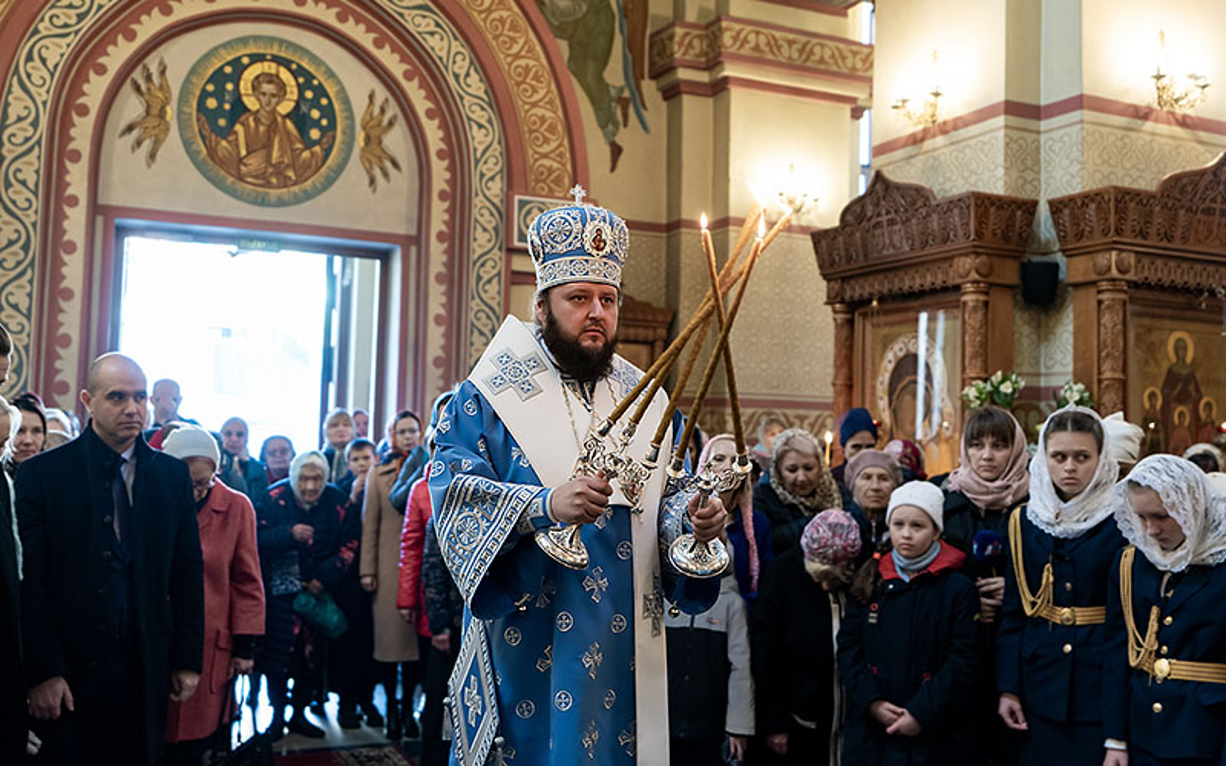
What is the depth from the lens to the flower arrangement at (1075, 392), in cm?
808.6
